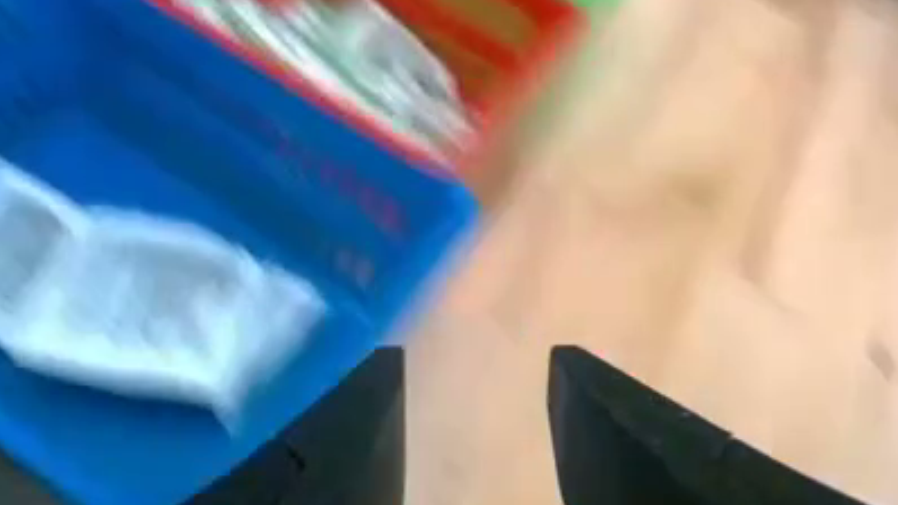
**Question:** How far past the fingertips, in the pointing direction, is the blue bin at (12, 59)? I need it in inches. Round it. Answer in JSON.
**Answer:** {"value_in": 5}

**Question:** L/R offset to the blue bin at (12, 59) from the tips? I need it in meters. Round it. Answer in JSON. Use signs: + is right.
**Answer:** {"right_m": -0.13}

